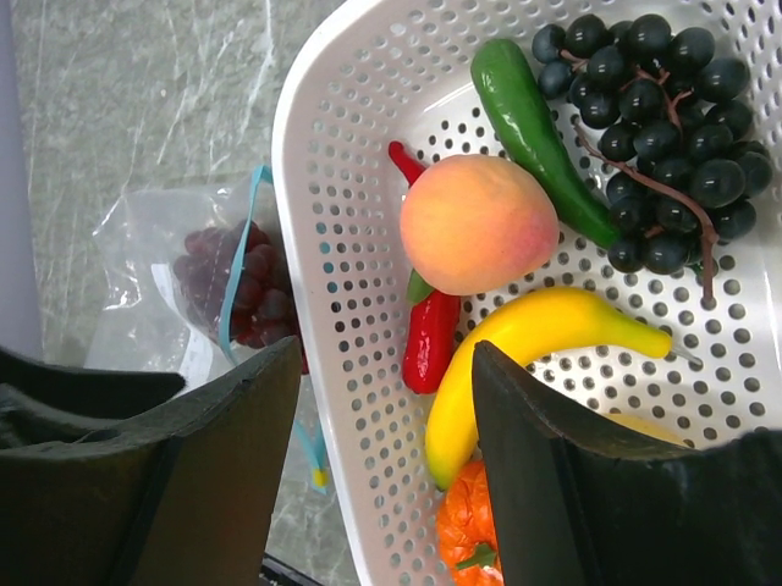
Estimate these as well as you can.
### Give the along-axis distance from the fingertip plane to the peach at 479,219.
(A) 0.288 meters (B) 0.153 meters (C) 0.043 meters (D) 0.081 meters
(D)

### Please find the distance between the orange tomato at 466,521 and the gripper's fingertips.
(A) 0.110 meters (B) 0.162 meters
(B)

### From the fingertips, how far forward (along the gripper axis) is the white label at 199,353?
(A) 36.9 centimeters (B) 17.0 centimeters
(B)

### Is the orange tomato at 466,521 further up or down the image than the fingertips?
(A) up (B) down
(B)

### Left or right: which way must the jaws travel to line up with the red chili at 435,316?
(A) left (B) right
(B)

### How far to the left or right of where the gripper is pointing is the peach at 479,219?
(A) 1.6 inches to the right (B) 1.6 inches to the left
(A)

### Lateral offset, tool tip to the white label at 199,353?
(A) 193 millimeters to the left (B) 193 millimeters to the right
(A)

